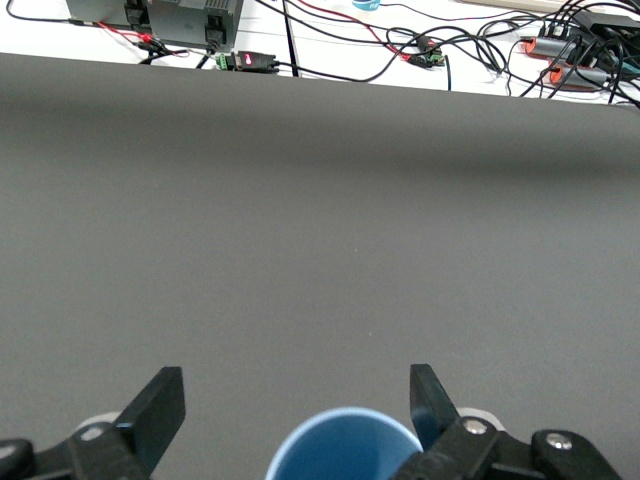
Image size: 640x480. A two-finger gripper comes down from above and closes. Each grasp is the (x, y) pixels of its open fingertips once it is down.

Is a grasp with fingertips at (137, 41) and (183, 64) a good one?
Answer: Yes

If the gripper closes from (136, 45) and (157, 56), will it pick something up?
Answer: No

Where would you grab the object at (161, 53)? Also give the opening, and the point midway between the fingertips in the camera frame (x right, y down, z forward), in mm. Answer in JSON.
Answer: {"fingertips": [[122, 54], [188, 53]], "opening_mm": 85, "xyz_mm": [-228, -260, 526]}

